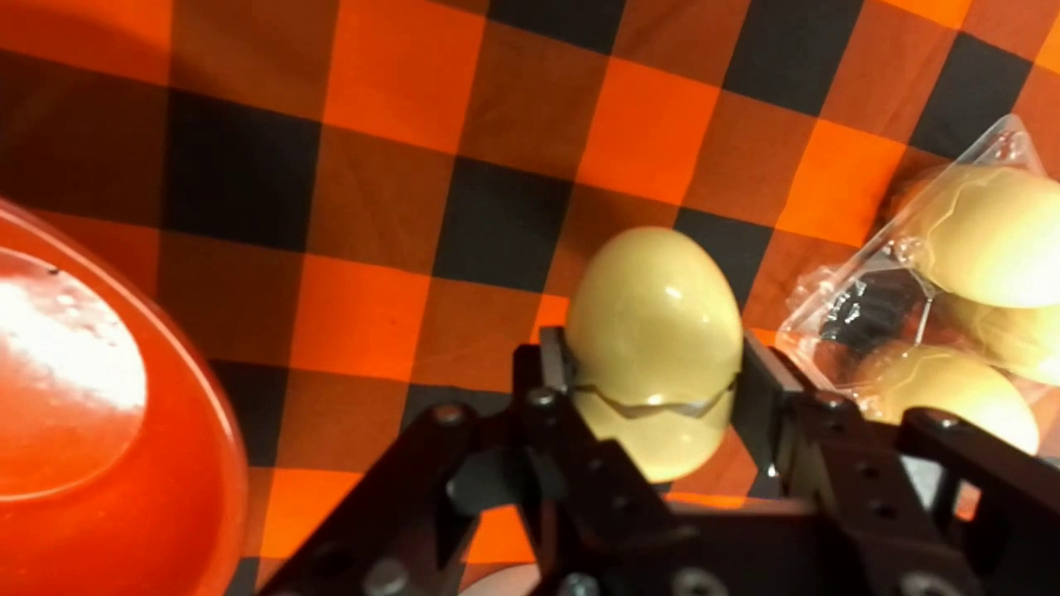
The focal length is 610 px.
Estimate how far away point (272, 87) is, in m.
0.168
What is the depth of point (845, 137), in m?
0.219
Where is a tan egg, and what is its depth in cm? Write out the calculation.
Location: (654, 310)
Edges: (638, 228), (674, 480)
Span in the image = sqrt((674 - 638)^2 + (480 - 228)^2) = 255 px
Physical span ≈ 6.6 cm
Depth = focal length * physical span / span in the image = 610 * 6.6 / 255 = 15.8 cm
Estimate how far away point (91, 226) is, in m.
0.171
